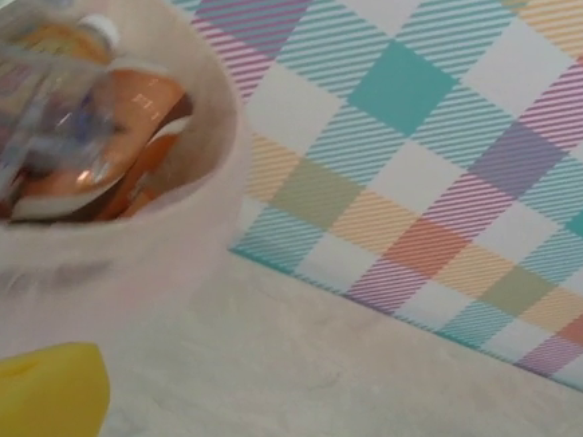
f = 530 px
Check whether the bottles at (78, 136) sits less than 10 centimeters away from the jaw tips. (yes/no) no
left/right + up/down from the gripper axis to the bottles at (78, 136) left: 15.2 centimeters, then down: 3.3 centimeters
